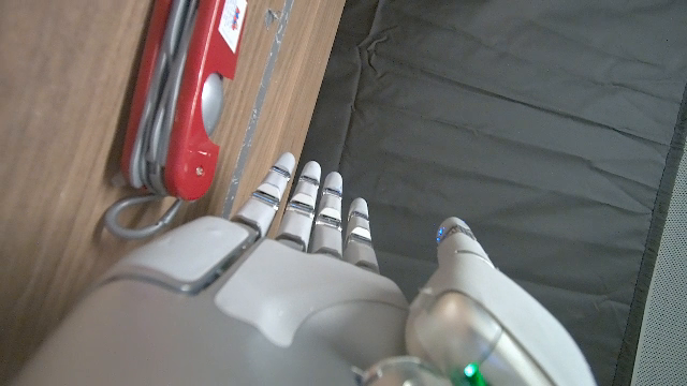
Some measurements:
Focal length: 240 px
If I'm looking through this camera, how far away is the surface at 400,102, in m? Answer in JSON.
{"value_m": 0.53}
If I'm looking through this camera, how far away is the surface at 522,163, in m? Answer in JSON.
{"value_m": 0.55}
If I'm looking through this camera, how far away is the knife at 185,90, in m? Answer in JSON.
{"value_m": 0.11}
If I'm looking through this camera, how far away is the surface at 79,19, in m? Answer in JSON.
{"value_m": 0.09}
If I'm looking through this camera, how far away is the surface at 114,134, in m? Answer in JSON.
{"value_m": 0.11}
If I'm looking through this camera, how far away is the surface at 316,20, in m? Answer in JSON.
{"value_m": 0.36}
